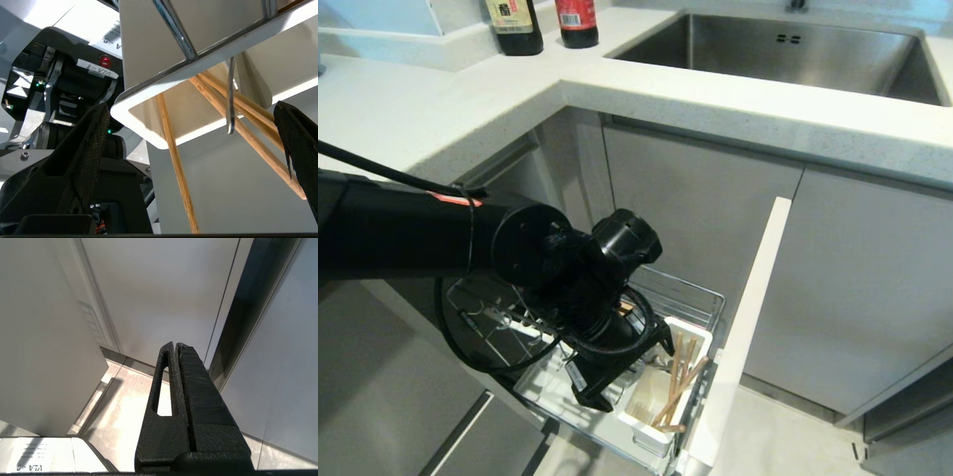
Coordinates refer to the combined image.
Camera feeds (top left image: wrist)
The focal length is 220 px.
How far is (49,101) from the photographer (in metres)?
0.619

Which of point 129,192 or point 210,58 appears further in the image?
point 129,192

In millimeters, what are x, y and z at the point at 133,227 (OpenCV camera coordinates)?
(-39, 172, 339)

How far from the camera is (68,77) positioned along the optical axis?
593mm

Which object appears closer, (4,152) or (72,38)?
(4,152)

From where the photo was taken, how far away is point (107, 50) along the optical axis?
19.83 inches

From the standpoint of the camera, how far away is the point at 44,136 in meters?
0.412

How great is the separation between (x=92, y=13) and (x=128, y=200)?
37.0 centimetres

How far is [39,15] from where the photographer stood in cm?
43.1

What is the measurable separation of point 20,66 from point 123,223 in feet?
1.447

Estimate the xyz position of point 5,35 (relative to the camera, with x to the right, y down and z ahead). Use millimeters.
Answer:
(-297, -162, 443)

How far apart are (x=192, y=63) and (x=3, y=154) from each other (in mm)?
325

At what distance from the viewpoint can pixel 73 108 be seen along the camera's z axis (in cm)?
67.5

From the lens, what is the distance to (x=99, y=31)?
0.470 metres

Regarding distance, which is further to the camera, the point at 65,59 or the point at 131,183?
the point at 65,59

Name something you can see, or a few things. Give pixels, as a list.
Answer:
- chopsticks (174, 159)
- white cup (174, 49)

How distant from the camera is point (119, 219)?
1.133 feet

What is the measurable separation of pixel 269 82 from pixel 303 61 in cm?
2.7
